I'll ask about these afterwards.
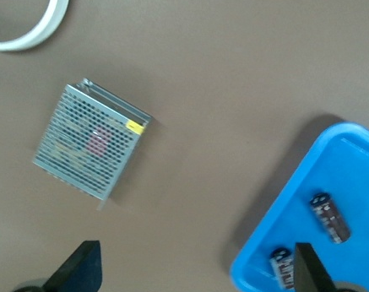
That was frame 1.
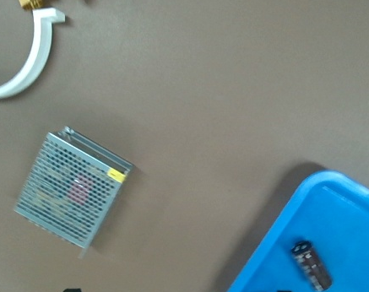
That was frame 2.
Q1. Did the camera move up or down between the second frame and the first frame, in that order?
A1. down

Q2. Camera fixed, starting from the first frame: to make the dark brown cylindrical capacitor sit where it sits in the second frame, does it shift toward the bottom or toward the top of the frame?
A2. toward the bottom

